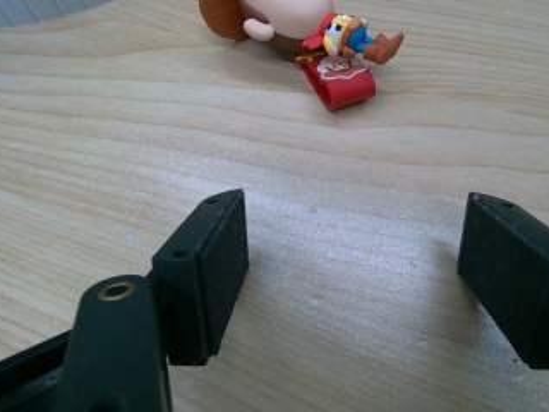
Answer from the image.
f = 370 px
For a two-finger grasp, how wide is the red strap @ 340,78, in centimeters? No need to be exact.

2 centimeters.

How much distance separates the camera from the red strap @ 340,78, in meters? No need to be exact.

0.12 meters.

